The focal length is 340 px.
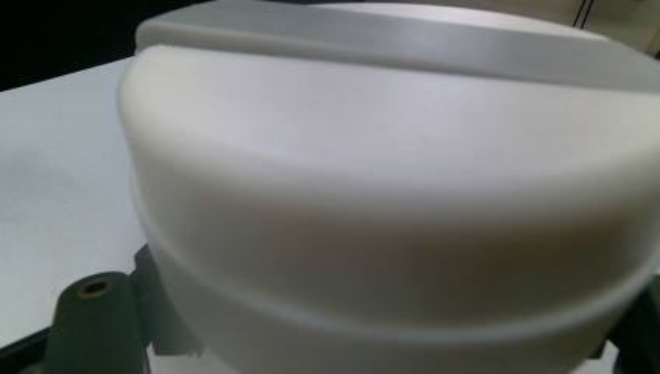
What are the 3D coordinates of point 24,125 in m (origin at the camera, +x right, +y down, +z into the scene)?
(-0.240, -0.048, 0.264)

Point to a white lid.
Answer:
(374, 194)

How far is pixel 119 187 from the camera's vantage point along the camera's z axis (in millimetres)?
208

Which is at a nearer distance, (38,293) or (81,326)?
(81,326)

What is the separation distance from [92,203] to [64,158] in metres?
0.062

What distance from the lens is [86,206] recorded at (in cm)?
19.7

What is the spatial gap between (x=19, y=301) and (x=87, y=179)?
85 mm

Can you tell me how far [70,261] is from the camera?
16.7 cm

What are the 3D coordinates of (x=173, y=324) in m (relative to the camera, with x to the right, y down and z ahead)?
(-0.032, 0.029, 0.070)

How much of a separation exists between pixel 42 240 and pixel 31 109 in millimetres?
174

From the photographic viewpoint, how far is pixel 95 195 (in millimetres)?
203

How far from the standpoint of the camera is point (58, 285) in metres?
0.157

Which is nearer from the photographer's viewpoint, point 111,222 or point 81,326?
point 81,326

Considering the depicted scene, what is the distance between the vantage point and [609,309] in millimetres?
71

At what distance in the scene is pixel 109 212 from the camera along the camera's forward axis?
0.631 feet

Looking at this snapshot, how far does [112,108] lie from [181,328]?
0.915ft

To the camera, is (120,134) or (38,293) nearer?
(38,293)

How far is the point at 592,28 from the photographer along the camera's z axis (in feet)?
3.421
